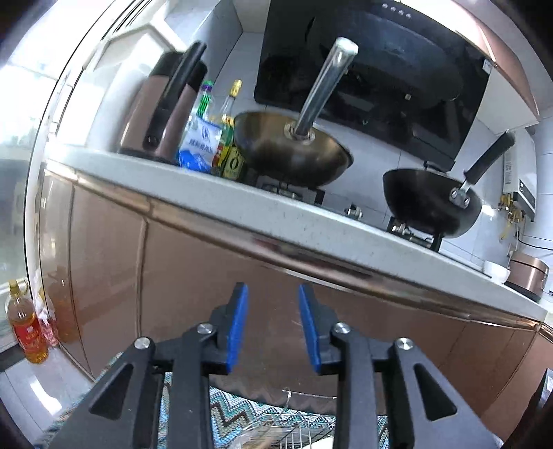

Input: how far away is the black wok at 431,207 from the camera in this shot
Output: ~39.1cm
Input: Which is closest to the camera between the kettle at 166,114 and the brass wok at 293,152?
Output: the kettle
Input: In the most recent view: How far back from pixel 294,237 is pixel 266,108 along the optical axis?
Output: ~53.7cm
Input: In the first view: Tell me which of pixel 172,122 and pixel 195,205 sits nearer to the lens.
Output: pixel 195,205
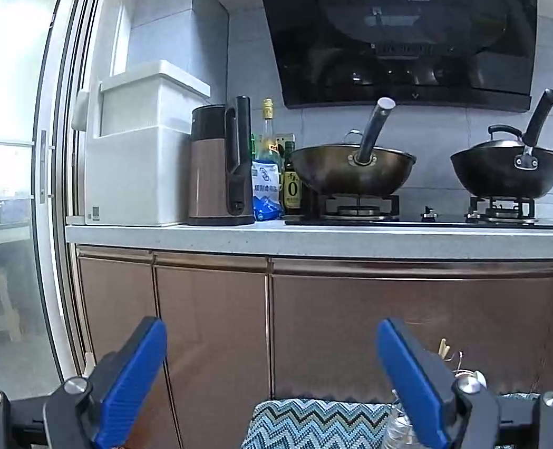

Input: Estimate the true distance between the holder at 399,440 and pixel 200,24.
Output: ~119.2cm
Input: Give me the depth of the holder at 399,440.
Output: ~36.0cm
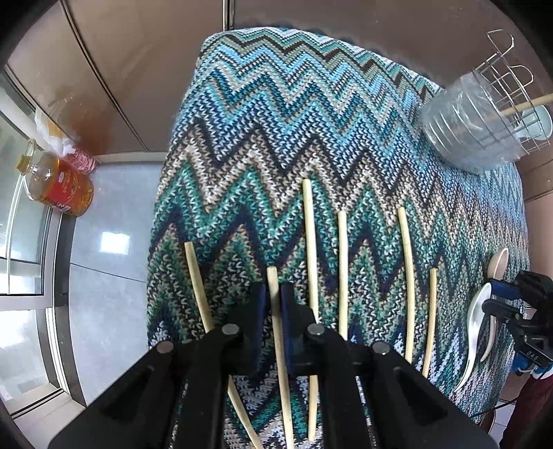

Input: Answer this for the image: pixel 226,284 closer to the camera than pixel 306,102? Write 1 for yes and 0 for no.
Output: 1
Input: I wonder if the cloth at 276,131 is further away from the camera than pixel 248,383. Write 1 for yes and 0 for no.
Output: 1
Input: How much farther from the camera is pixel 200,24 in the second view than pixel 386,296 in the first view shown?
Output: 66.7cm
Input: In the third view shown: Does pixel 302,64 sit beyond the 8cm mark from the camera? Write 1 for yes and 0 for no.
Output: 1
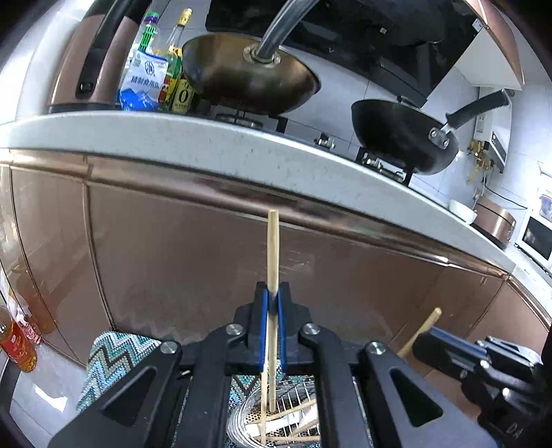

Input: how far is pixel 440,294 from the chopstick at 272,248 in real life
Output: ~41.2cm
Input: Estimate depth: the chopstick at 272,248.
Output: ~12.0cm
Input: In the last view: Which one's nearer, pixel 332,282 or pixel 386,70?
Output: pixel 332,282
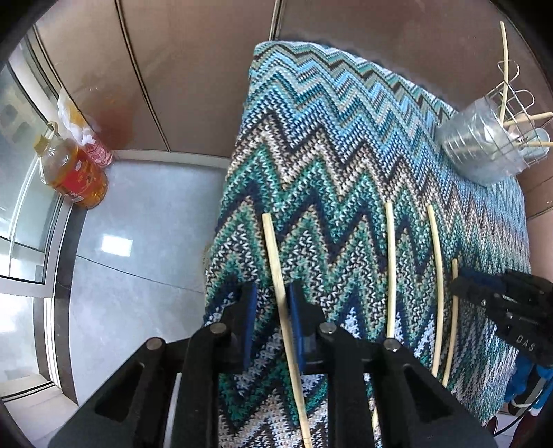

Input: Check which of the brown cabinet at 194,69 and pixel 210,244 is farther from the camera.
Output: pixel 210,244
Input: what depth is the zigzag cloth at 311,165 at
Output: ~14.0cm
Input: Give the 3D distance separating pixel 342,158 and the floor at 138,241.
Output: ~62.4cm
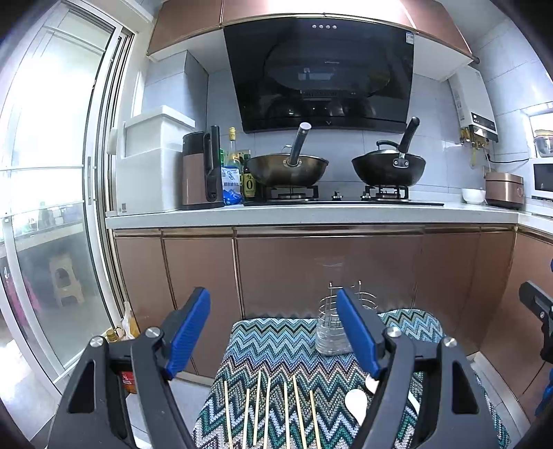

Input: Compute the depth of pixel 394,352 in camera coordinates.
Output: ~6.0cm
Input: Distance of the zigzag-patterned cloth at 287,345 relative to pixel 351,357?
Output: ~16.7cm
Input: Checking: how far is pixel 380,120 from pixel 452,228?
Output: ~69.8cm
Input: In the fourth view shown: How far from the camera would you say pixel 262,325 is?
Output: ~8.2cm
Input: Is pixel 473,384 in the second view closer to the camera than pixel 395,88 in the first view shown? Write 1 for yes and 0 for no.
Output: 1
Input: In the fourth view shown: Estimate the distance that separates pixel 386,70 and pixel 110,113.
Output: ~84.3cm
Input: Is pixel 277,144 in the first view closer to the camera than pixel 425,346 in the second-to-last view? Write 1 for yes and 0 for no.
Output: 0
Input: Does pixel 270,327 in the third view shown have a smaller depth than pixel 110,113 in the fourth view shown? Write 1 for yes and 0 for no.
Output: 1
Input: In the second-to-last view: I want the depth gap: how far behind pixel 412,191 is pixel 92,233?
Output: ~37.7cm
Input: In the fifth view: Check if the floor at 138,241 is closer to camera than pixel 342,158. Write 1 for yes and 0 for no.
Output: 0
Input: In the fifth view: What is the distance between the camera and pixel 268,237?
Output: ~12.2cm
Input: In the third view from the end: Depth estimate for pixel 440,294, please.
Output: ~31.9cm
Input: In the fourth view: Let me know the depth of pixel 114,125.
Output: ~14.5cm
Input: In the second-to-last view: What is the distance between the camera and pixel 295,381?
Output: ~10.5cm
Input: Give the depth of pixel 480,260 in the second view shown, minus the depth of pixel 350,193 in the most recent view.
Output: -60.0cm
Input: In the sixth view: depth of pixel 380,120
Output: ~89.1cm
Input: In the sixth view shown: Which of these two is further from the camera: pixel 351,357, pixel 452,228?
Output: pixel 452,228
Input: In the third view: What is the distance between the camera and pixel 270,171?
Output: ~12.9cm
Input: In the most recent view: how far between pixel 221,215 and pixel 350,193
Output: ~75.6cm
